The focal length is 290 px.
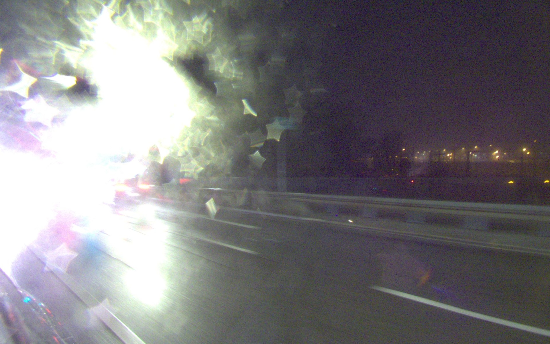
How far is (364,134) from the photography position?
182 ft

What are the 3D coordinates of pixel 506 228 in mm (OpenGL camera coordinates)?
(5344, -1257, -6486)

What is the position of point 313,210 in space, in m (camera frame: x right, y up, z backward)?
(1.49, -1.35, -10.03)

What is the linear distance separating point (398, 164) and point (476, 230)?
64.8 meters

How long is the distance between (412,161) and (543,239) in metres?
59.9

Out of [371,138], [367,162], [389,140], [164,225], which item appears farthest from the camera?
[389,140]

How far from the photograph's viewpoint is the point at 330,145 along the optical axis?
83.9 feet

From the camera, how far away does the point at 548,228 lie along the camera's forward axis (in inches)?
240

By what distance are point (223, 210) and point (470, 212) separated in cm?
884

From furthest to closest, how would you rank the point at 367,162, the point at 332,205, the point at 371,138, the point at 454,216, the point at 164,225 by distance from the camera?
the point at 367,162
the point at 371,138
the point at 164,225
the point at 332,205
the point at 454,216

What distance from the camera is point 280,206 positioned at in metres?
10.8

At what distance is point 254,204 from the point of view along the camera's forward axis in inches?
482

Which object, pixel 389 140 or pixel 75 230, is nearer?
pixel 75 230

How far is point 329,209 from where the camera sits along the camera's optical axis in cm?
1035

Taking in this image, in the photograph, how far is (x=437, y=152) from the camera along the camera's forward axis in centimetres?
3613

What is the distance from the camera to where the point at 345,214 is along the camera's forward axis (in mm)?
9081

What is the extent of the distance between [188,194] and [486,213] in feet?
46.3

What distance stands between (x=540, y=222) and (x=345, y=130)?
50337mm

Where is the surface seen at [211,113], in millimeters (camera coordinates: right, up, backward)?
(-6494, 6086, -31429)

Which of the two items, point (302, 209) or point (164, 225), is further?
point (164, 225)

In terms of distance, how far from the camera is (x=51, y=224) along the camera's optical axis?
29.3ft

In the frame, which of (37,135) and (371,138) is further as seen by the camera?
(37,135)

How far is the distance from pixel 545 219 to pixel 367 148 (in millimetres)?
46514
